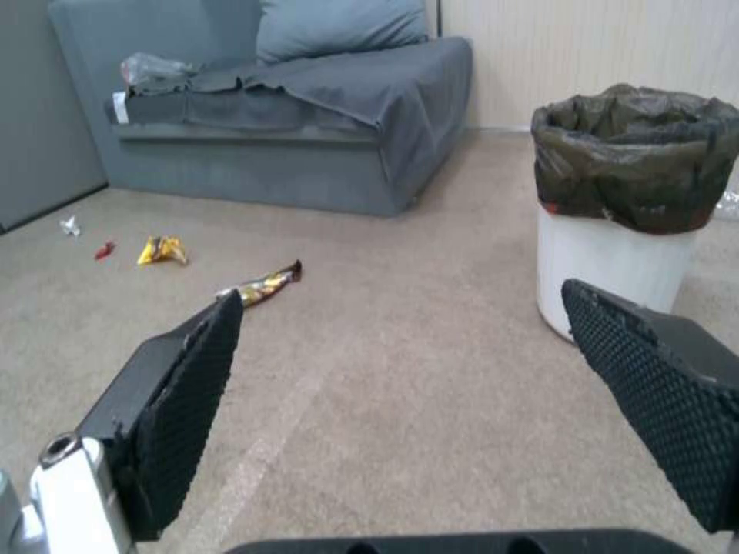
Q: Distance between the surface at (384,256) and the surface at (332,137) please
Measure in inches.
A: 11.9
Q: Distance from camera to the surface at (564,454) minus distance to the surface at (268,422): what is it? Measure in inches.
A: -4.1
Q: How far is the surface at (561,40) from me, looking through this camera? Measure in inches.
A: 56.9
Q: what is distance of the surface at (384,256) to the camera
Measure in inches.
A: 38.2
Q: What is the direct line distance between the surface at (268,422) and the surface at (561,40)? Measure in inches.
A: 59.2
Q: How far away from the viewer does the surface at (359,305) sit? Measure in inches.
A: 32.6
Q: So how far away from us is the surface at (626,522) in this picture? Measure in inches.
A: 17.2
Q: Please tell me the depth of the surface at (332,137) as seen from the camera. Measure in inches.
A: 41.6
